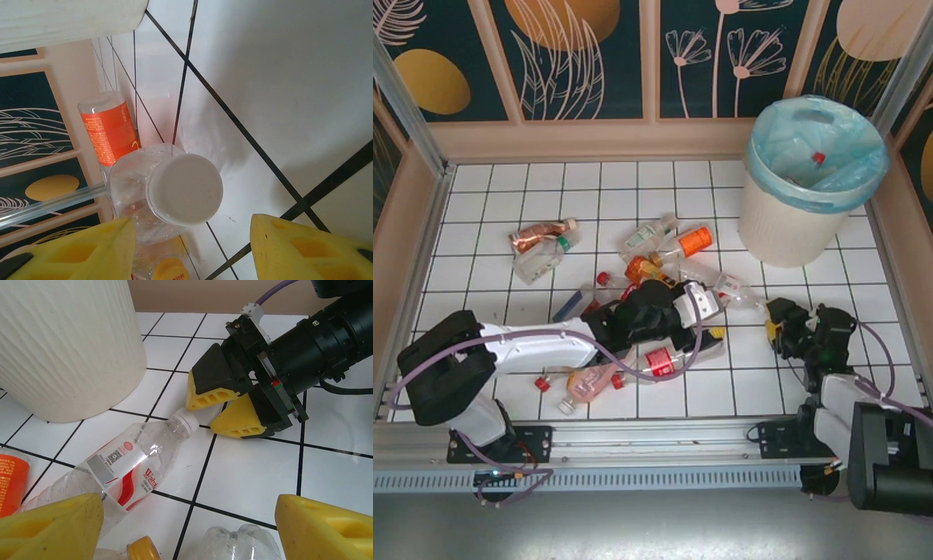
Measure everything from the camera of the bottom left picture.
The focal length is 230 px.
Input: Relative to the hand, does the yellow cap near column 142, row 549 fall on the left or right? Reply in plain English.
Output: The side of the gripper that the yellow cap near column 142, row 549 is on is the left.
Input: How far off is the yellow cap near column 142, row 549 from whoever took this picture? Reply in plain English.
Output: From where the picture was taken, the yellow cap near column 142, row 549 is about 180 millimetres away.
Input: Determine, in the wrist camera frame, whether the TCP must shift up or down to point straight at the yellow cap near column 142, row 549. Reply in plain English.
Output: To point straight at the yellow cap near column 142, row 549, the robot's hand shifts in its camera picture down.
